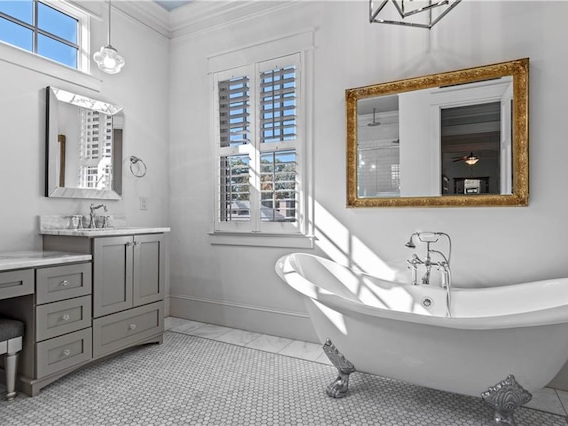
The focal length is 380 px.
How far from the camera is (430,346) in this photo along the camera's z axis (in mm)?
1845

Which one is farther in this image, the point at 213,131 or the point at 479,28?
the point at 213,131

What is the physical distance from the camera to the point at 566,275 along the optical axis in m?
2.33

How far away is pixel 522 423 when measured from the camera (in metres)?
1.96

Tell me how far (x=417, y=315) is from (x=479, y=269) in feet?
3.30

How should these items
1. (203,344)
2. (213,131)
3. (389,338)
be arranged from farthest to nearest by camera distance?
1. (213,131)
2. (203,344)
3. (389,338)

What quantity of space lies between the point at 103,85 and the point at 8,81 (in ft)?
2.54

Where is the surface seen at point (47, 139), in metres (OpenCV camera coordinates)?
(-1.71, -0.53, 2.71)

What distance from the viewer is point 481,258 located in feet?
8.30

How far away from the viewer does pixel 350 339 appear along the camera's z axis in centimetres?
207

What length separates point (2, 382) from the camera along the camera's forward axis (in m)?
2.27

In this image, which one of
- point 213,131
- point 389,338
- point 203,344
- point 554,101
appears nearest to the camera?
point 389,338

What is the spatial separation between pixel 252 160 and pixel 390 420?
7.27ft

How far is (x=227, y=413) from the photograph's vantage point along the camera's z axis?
6.53 ft

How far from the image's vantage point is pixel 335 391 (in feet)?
7.18

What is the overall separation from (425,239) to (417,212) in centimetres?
22

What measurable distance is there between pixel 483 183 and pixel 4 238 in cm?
316

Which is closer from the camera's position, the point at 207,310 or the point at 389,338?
the point at 389,338

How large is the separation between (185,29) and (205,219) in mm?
1884

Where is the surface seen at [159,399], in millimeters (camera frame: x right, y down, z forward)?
(-702, 1050, 2126)

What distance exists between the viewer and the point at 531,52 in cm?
240

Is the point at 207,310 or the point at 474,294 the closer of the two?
the point at 474,294

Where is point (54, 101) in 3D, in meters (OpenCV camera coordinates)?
(-1.68, -0.81, 2.74)
